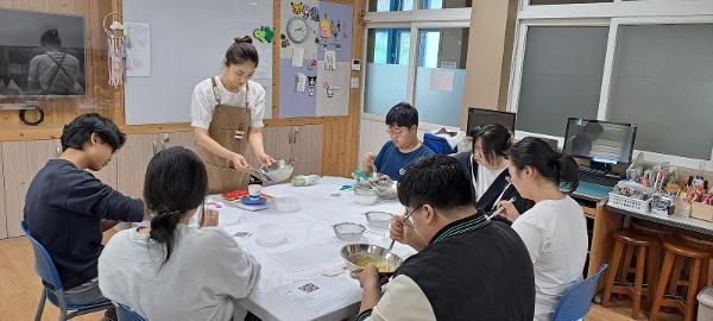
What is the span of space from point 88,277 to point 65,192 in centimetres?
39

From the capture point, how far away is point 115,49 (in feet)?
12.6

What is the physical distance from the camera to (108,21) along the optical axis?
3.90m

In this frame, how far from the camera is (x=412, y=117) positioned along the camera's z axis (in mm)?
2930

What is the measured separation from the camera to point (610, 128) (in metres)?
3.51

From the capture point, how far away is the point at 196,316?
4.60 ft

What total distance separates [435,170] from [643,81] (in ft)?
10.3

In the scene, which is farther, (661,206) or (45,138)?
(45,138)

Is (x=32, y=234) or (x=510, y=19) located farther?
(x=510, y=19)

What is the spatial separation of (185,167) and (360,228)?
89cm

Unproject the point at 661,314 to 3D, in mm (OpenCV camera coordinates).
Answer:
(1967, 993, 3242)

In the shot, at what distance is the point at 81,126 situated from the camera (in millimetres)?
1998

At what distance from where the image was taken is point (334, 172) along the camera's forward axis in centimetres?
568

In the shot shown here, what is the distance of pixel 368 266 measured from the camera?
1561 millimetres

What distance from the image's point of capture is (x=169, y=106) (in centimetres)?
419

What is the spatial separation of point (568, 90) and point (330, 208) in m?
2.53

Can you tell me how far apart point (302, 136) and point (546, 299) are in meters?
3.76

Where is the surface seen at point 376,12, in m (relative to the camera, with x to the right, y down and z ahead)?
(0.21, -1.58, 5.38)

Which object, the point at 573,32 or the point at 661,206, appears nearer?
the point at 661,206

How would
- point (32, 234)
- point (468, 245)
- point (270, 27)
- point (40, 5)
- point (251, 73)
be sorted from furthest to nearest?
1. point (270, 27)
2. point (40, 5)
3. point (251, 73)
4. point (32, 234)
5. point (468, 245)

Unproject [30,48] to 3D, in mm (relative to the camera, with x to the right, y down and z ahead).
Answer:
(-2335, -804, 3598)

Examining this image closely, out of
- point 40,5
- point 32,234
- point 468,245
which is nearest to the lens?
point 468,245

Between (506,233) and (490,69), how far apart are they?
3314 millimetres
